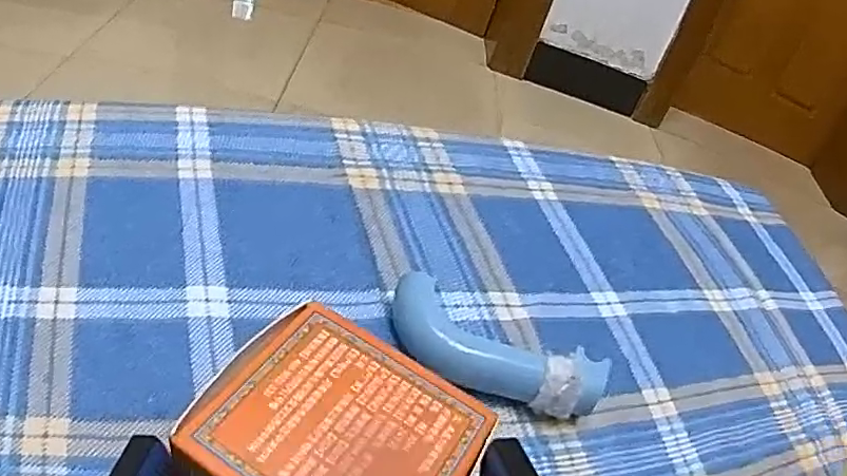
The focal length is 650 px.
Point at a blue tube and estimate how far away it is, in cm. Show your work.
Location: (560, 386)
Edge pixels: (393, 306), (595, 402)
Span in the image = √((595 − 393)² + (402 − 306)²) = 224 px
Real span ≈ 7.0 cm
Depth = focal length × real span / span in the image = 650 × 7.0 / 224 = 20.3 cm
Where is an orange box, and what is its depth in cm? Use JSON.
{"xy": [326, 458], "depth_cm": 10.9}
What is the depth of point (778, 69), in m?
1.69
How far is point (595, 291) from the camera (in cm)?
24.4
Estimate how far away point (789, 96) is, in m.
1.75
